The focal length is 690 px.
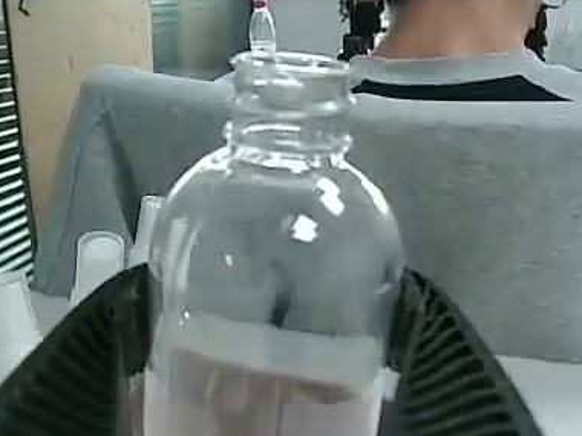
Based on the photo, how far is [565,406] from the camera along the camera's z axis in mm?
453

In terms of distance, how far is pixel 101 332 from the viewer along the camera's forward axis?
0.112 metres

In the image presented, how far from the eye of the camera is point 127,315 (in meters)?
0.119

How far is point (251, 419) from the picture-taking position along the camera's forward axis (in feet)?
0.403

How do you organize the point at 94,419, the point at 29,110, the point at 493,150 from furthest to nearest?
1. the point at 29,110
2. the point at 493,150
3. the point at 94,419

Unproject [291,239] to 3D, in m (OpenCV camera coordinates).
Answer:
(0.000, 0.004, 0.115)

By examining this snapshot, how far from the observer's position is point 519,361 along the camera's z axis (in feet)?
1.542

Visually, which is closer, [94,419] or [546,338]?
[94,419]

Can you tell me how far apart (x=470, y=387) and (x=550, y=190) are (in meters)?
0.334

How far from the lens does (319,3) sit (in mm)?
2304

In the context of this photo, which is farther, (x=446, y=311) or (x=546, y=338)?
(x=546, y=338)

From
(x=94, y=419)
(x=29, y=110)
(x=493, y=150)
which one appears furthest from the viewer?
(x=29, y=110)

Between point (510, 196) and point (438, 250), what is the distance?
0.056 metres

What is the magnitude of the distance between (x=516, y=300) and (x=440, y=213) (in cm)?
7.6

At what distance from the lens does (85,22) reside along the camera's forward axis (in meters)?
1.240

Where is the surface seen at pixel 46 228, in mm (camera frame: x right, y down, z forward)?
(-191, 8, 535)

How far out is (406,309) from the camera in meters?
0.125

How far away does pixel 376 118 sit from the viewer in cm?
42.6

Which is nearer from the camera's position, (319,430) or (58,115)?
(319,430)

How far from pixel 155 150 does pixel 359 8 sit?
0.815 m

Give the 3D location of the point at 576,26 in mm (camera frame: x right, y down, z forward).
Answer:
(873, -586, 2133)

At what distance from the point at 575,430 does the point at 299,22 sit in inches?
81.63

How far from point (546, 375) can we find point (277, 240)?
41.9 centimetres
